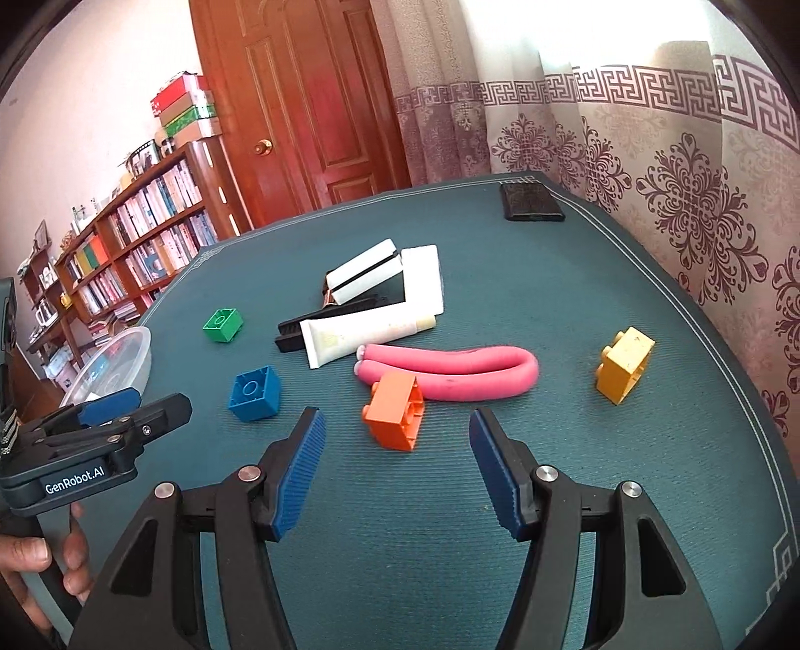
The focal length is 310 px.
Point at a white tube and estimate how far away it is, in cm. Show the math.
Pixel: (329, 339)
Opposite edges: (305, 345), (433, 315)
Apparent span = sqrt((433 - 305)^2 + (345 - 315)^2) = 131 px
Physical span: about 10.0 cm
Depth = focal length * physical span / apparent span = 310 * 10.0 / 131 = 23.7 cm
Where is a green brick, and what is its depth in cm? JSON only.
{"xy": [223, 326], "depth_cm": 27.3}
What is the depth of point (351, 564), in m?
0.12
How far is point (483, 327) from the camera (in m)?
0.22
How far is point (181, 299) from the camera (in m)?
0.42
